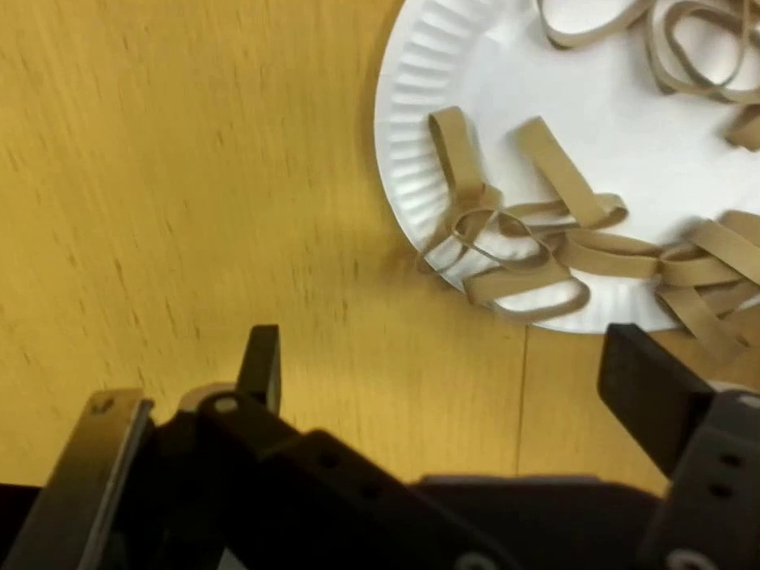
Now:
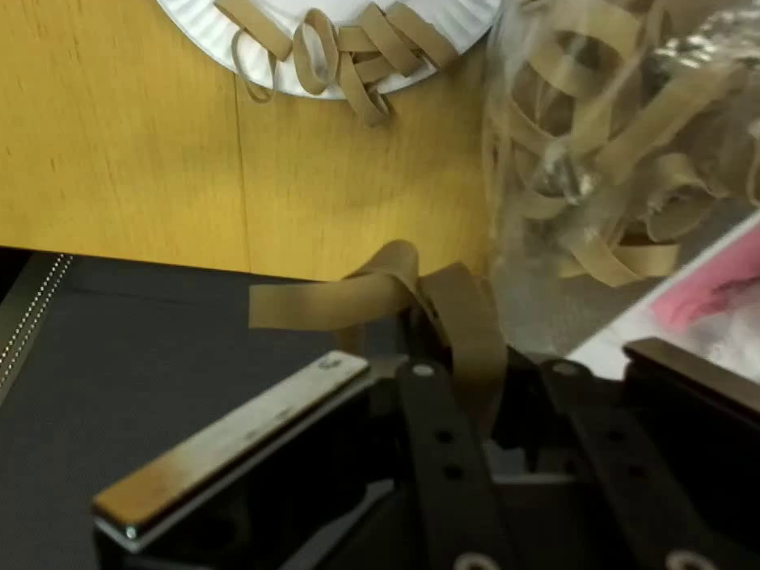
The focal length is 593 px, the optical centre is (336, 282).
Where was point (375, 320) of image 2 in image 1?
moved
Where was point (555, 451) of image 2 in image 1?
on the gripper
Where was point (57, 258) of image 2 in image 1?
hidden
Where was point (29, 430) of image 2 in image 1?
out of view
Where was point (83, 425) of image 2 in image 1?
out of view
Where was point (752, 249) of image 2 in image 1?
out of view
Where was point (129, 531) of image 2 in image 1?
on the gripper
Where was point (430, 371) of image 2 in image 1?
on the gripper
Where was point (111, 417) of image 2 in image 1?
out of view
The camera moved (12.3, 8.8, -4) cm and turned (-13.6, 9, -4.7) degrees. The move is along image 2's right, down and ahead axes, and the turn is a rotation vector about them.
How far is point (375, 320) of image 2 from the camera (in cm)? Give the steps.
In image 1: it moved, so can't triangulate
Estimated depth ≈ 17.5 cm
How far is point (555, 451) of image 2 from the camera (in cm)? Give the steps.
In image 1: it moves with the camera, so can't triangulate
Estimated depth ≈ 10.4 cm
